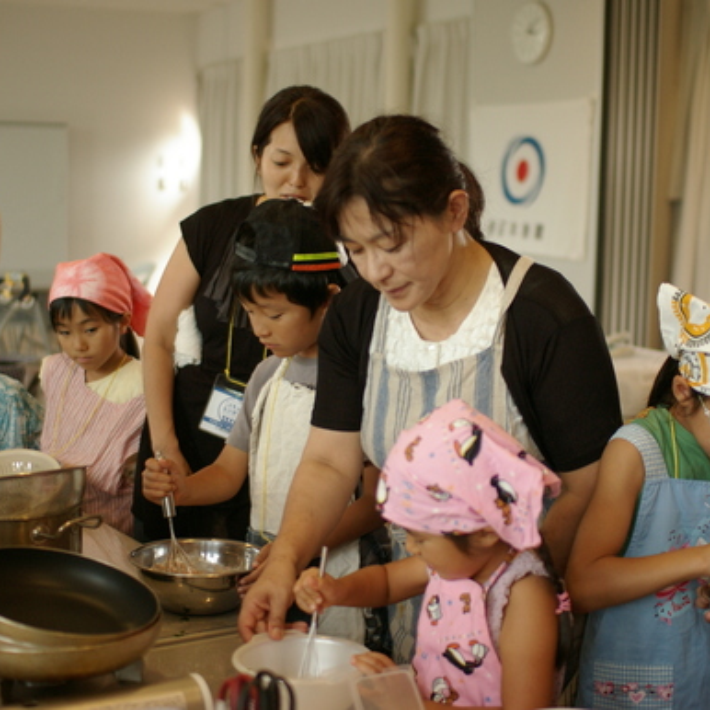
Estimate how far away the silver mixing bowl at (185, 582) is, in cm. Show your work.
Opposite edges: (130, 557), (255, 557)
Physical span: about 17.5 cm
Span in the image = 255 - 130 = 125 px
Focal length: about 1060 px
Depth = focal length * physical span / span in the image = 1060 * 17.5 / 125 = 148.4 cm
